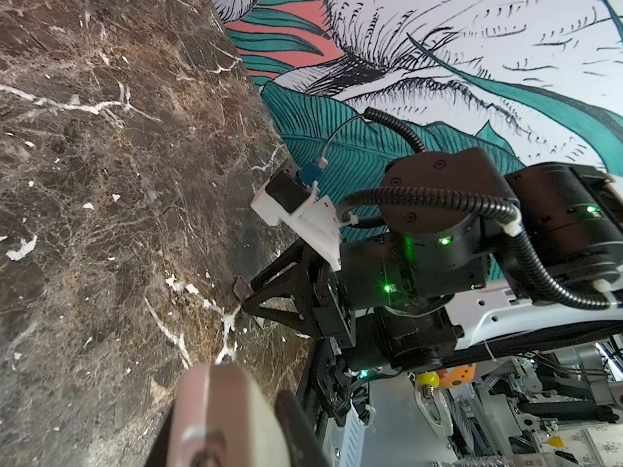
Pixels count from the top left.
- depth reading for point (121,211) (mm): 251
- distance from camera to point (242,179) (mm): 457
- range to point (254,176) (mm): 498
- Euclidean distance point (192,270) to point (241,430) (mm): 261
- closer one (point (241,430), point (3,91)): point (241,430)
